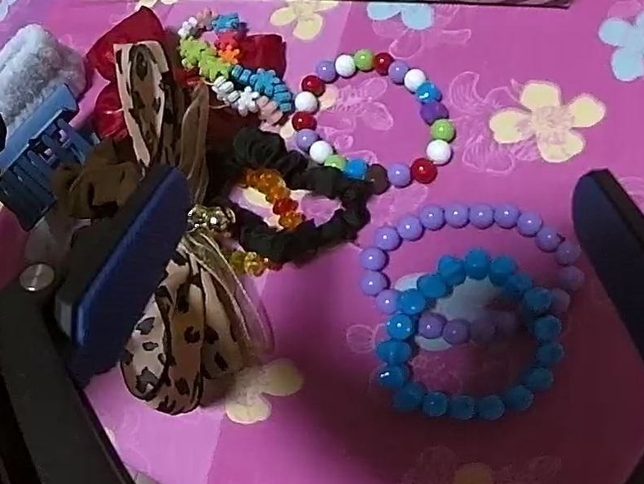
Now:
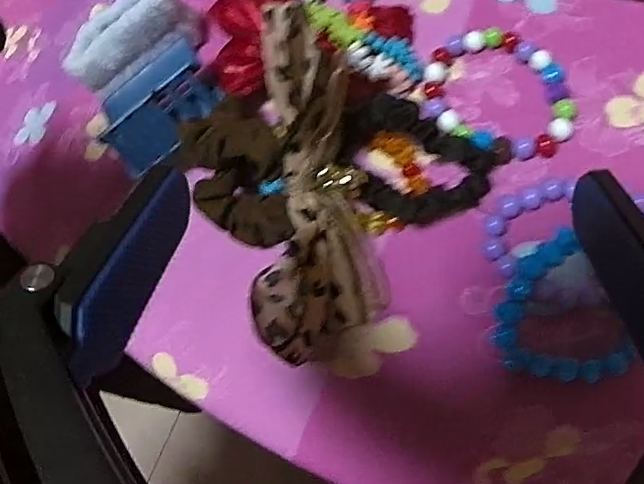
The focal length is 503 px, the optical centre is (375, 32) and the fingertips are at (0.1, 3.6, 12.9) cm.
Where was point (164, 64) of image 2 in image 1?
[44, 112]
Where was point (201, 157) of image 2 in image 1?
[72, 206]
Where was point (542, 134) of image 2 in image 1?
[419, 159]
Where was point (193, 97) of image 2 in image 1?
[72, 144]
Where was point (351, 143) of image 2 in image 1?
[222, 182]
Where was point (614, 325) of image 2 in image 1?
[513, 356]
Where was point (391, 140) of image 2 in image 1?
[260, 177]
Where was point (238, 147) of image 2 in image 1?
[106, 193]
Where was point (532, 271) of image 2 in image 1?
[412, 306]
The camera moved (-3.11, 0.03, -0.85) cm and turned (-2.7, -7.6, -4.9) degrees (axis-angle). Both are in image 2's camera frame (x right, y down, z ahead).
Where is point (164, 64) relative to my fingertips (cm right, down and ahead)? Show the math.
Match in image 1: (44, 112)
Lens distortion: too large to triangulate
Estimated depth ≈ 24.7 cm
Right of the camera ≈ -11.1 cm
Down from the camera ≈ 1.7 cm
From the fingertips = (right, down, depth) - fingertips = (-11.1, 1.7, 24.7) - (0.1, 3.6, 12.9) = (-11.2, -1.9, 11.8) cm
Between the fingers? no
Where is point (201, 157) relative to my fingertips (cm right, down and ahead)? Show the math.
Match in image 1: (72, 206)
Lens distortion: too large to triangulate
Estimated depth ≈ 19.0 cm
Right of the camera ≈ -7.0 cm
Down from the camera ≈ 5.0 cm
From the fingertips = (right, down, depth) - fingertips = (-7.0, 5.0, 19.0) - (0.1, 3.6, 12.9) = (-7.1, 1.4, 6.1) cm
Between the fingers? no
